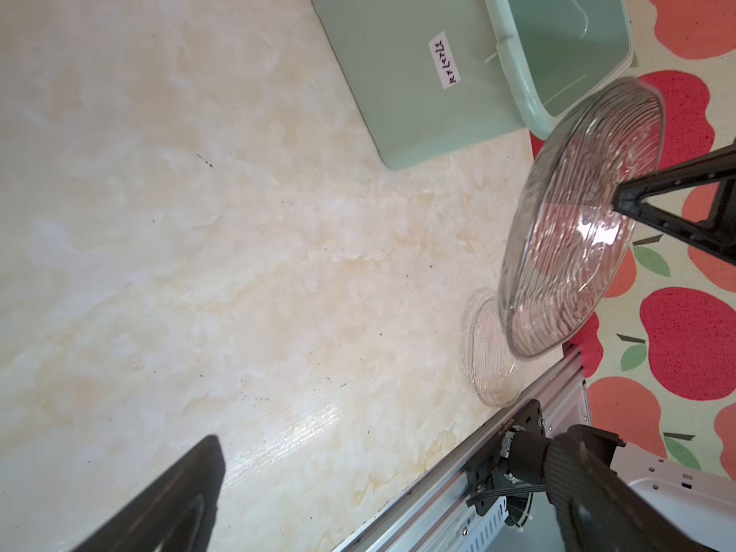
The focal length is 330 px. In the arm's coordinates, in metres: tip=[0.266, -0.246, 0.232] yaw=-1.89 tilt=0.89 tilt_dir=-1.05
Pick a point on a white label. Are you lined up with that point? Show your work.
White label: at (439, 46)
Spot straight below the gripper: (205, 365)
Gap right in the image ≈ 0.132 m
Gap up in the image ≈ 0.244 m
Image right, in the arm's axes = (cos(yaw), sin(yaw)) = (cos(-1.89), sin(-1.89)) = (-0.314, -0.949)
Image up, in the arm's axes = (-sin(yaw), cos(yaw)) = (0.949, -0.314)
Move = gap right × image right + gap up × image up = 0.132 × (-0.314, -0.949) + 0.244 × (0.949, -0.314) = (0.190, -0.202) m
Target = tip + move = (0.266, -0.246) + (0.190, -0.202) = (0.456, -0.448) m
Length of the move = √(0.190² + (-0.202)²) = 0.277 m
Lined up (within 0.02 m)? 0.277 ≥ 0.02, so no
